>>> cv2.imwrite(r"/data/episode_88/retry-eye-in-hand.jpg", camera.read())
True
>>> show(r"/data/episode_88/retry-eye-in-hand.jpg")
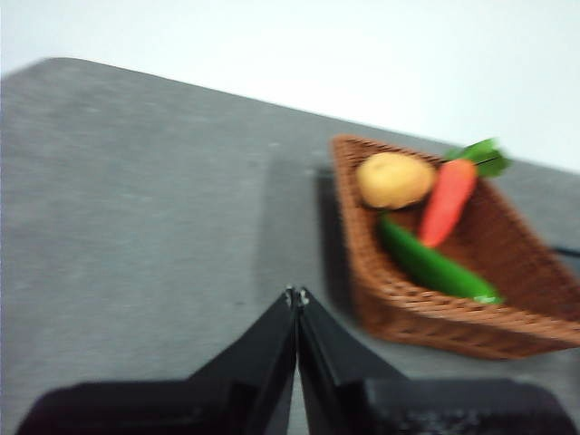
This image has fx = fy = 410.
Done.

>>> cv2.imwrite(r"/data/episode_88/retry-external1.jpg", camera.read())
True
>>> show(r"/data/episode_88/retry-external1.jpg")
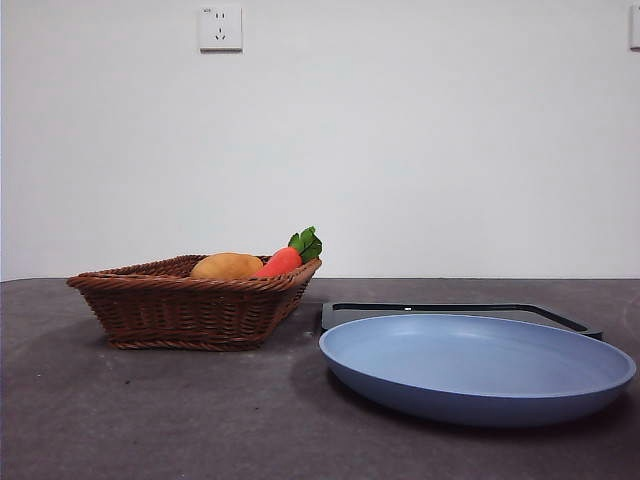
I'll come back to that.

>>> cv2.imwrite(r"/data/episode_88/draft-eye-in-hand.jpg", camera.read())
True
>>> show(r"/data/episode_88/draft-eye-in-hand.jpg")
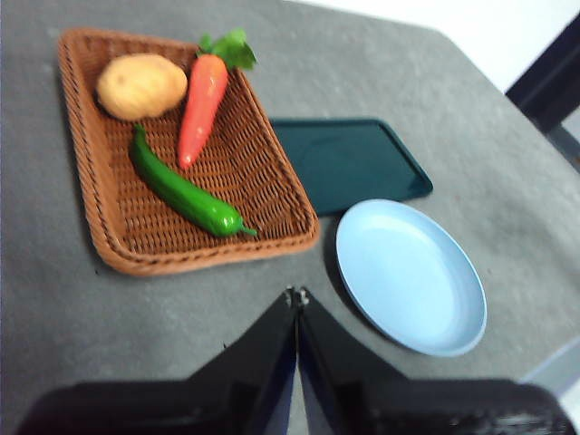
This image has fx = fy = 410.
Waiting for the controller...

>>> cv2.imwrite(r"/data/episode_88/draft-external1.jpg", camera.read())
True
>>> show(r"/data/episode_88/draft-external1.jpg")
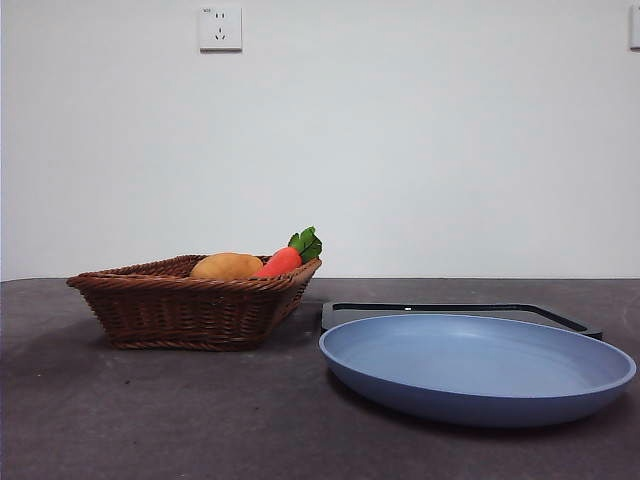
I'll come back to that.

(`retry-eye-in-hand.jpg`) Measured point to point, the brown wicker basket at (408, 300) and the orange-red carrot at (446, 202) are 209mm apart.
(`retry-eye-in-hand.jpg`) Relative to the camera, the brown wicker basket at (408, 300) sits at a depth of 252mm.
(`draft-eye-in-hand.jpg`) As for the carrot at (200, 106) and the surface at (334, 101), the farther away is the surface at (334, 101).
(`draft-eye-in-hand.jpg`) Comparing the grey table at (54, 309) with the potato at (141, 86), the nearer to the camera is the grey table.
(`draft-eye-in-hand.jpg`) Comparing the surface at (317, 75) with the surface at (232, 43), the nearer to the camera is the surface at (232, 43).
